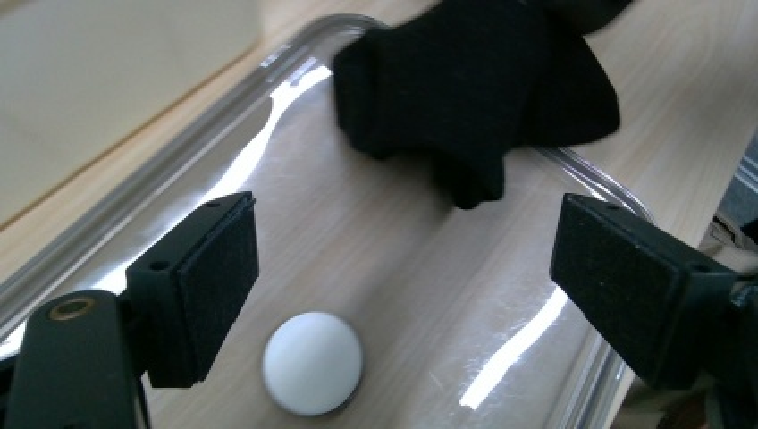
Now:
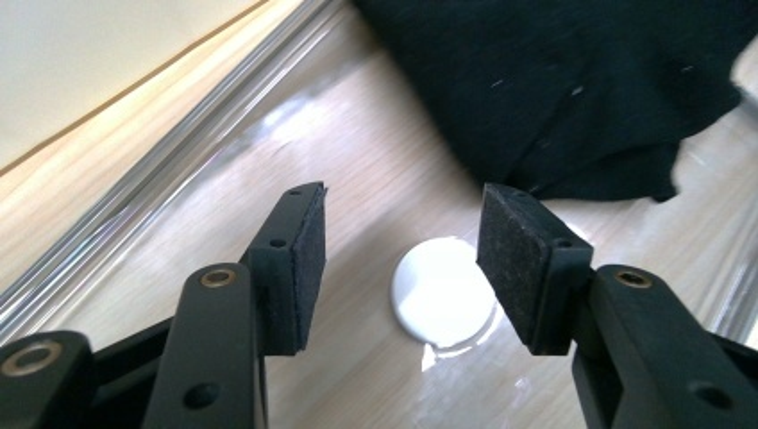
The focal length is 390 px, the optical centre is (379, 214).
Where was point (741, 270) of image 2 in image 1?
hidden
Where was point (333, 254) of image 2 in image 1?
hidden
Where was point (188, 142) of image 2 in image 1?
[75, 253]
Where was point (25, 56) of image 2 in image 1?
out of view
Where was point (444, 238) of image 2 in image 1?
[317, 311]
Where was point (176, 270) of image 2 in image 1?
hidden
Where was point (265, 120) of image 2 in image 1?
[148, 226]
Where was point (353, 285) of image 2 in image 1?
[231, 367]
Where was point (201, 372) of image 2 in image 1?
on the gripper
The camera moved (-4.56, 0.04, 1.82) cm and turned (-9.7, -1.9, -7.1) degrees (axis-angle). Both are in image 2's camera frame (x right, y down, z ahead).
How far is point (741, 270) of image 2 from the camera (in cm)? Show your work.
Same point in image 1: hidden, so can't triangulate
Depth by eye ≈ 15.6 cm
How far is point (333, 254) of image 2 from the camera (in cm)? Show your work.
Same point in image 1: hidden, so can't triangulate
Depth by eye ≈ 13.3 cm
